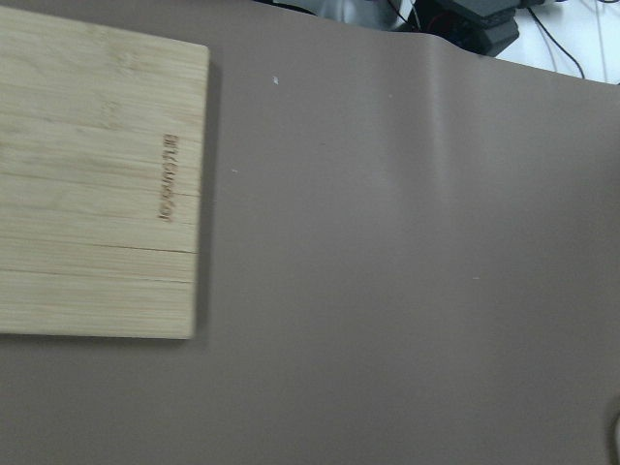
additional distance the point at 209,25 beyond the point at 40,89 (centimeters) = 5.6
lens-to-point at 207,387 distance (centimeters) = 34.3
depth at the point at 58,201 (centimeters) = 33.4
direct distance the point at 209,25–the point at 58,201 (centimeters) = 20.1
